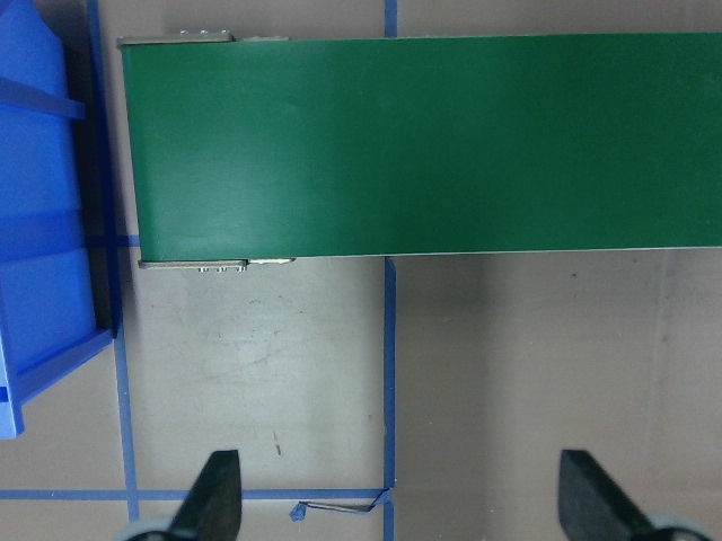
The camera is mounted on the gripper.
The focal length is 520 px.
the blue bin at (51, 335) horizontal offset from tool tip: left by 25 cm
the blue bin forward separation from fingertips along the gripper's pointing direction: 23 cm
